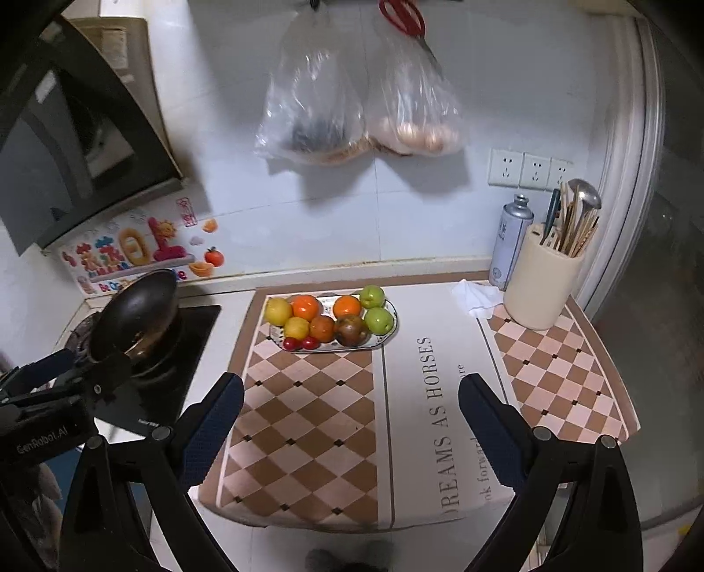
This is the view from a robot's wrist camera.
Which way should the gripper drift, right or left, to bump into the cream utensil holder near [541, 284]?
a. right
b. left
a
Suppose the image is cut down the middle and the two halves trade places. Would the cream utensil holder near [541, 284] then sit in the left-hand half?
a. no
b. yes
b
